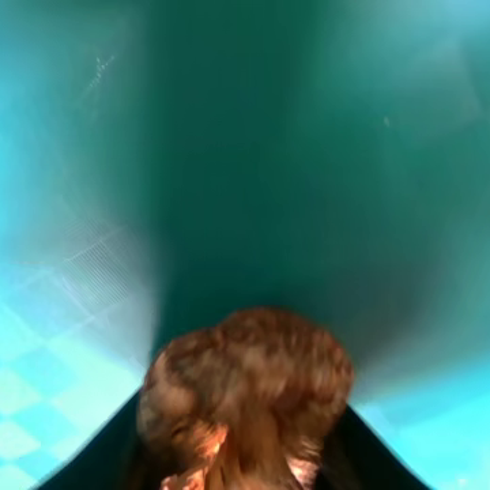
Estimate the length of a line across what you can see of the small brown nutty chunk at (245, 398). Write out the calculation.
Physical span ~ 3.7 cm
Endpoints: (140, 398), (347, 398)
Span in the image = 347 - 140 = 207 px
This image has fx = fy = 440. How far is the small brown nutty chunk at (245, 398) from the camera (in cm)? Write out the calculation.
Distance = focal length * physical span / span in the image = 440 * 3.7 / 207 = 7.9 cm
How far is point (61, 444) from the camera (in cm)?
10.9
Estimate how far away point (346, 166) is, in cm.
7.0
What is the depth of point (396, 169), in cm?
7.0
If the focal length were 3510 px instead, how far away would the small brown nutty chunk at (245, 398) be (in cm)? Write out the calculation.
Distance = focal length * physical span / span in the image = 3510 * 3.7 / 207 = 62.7 cm
